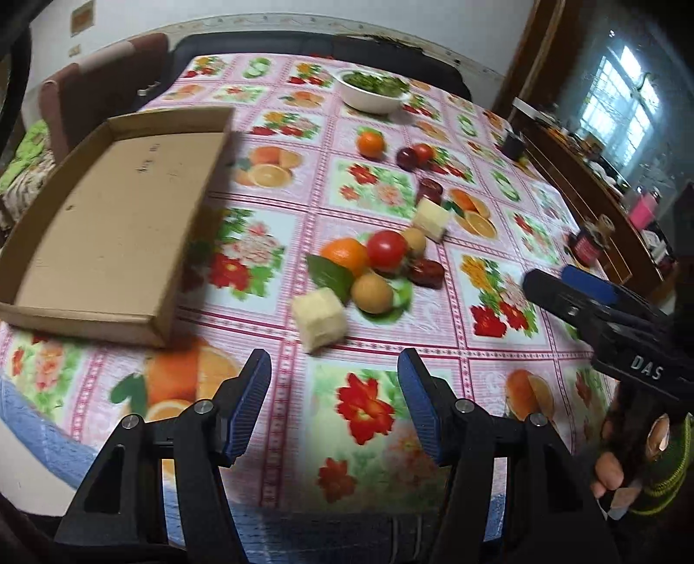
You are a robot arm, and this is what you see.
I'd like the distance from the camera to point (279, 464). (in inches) From the viewpoint of this photo, point (279, 464) is 4.3 in away.
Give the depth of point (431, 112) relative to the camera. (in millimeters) Along the camera's viewing axis, point (431, 112) is 477 mm out.
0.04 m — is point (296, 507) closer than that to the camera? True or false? false
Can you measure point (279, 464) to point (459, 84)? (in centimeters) The distance separating point (279, 464) and point (459, 84) is roughly 184.0 cm.
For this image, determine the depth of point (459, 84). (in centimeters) Point (459, 84) is at a depth of 114.6 cm.
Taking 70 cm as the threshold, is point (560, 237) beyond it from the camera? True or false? false
